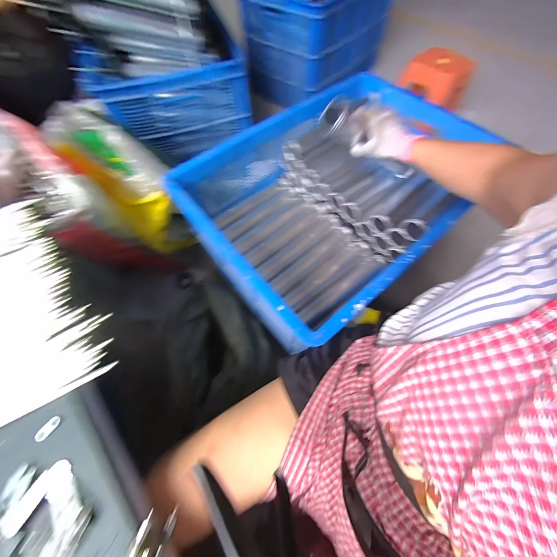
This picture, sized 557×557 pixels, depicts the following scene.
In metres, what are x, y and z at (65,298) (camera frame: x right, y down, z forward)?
(-0.329, 0.032, 0.366)

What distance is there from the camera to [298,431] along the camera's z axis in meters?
0.363

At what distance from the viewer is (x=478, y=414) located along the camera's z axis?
18.3 cm

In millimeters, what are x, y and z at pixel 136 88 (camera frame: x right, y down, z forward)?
(-540, -724, 904)

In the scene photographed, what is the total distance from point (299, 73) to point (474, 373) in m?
1.976

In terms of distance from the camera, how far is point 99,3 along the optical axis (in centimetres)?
70.0

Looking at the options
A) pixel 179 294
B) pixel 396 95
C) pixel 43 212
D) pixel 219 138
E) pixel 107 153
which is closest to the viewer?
pixel 43 212

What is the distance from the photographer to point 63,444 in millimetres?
297

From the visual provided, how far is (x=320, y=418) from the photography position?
1.180 feet

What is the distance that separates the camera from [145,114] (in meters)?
0.990

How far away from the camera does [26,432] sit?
0.296 metres

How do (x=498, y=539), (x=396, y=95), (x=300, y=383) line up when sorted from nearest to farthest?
(x=498, y=539) → (x=300, y=383) → (x=396, y=95)

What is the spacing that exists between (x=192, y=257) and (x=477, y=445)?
1019 mm

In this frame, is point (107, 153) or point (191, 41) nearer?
point (107, 153)

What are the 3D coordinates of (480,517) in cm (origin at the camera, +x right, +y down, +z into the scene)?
(15.2, 18.0, 17.8)

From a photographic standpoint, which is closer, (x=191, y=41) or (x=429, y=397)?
(x=429, y=397)

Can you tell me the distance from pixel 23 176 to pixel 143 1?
648 millimetres

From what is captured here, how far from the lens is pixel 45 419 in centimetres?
30.4

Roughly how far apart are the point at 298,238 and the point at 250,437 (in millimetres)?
569

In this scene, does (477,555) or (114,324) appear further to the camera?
(114,324)

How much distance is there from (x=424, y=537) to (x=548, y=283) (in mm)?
309

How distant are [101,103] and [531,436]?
1.369 metres

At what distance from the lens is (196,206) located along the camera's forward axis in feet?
1.845
